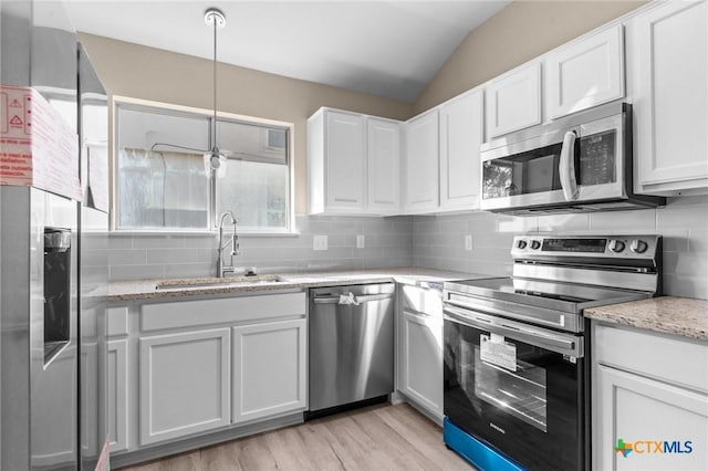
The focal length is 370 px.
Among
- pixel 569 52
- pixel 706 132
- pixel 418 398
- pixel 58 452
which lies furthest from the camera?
pixel 418 398

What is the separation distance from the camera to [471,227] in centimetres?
285

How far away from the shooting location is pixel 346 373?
8.09 ft

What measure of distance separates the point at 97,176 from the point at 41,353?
0.55 metres

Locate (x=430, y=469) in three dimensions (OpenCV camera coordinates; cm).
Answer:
(40, 121, 192)

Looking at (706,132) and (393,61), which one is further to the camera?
(393,61)

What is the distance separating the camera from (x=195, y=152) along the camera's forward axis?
2824 mm

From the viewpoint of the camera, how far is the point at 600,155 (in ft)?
5.49

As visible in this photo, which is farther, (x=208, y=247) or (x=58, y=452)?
(x=208, y=247)

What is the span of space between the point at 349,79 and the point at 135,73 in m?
1.58

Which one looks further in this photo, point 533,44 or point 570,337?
point 533,44

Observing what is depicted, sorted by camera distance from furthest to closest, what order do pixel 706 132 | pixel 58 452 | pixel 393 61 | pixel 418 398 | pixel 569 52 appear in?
pixel 393 61 → pixel 418 398 → pixel 569 52 → pixel 706 132 → pixel 58 452

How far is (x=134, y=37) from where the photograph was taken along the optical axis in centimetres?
247

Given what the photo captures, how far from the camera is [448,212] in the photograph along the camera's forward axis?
280cm

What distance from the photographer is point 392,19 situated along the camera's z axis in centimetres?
267

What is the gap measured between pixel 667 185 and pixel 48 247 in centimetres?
208

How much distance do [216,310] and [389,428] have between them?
1290 millimetres

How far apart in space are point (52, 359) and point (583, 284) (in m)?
2.19

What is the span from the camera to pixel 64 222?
29.7 inches

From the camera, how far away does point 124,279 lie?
2.45 meters

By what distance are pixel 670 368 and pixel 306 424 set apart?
1.94 meters

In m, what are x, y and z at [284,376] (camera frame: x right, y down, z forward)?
(-0.43, 0.87, 2.29)

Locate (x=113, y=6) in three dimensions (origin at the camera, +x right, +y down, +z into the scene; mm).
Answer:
(-1465, -1398, 2262)
